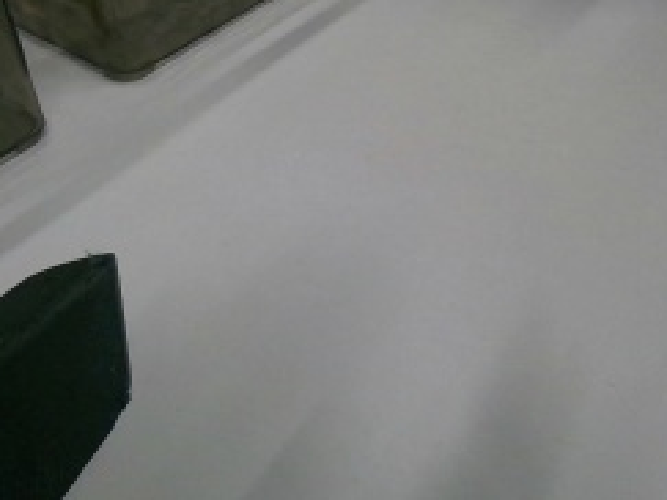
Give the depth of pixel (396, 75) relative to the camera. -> Pixel (396, 75) sits about 0.234 metres away.
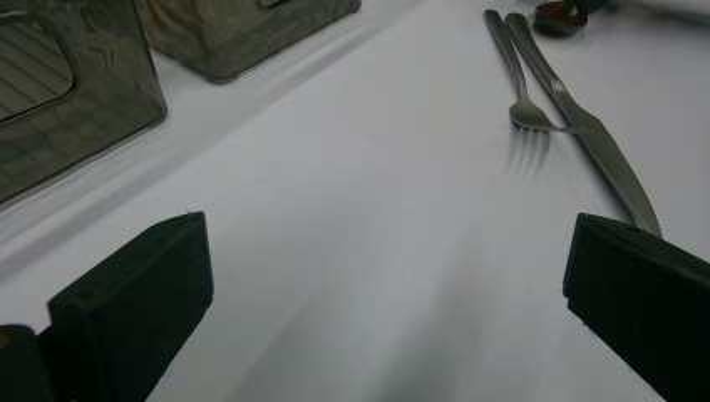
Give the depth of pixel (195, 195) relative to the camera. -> Pixel (195, 195) sits about 0.155 metres away.
